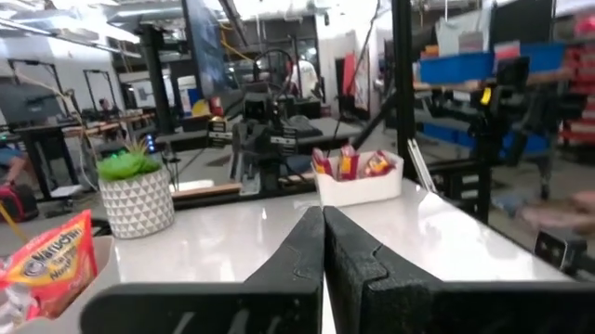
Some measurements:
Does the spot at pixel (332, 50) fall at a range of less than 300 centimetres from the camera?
Nope
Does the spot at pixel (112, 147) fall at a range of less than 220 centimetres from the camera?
Nope
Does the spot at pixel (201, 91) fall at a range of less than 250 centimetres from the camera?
Yep
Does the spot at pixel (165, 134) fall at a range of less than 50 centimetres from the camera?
Nope
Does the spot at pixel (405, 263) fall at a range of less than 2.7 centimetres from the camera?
Nope
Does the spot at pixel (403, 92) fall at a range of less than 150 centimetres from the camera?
Yep
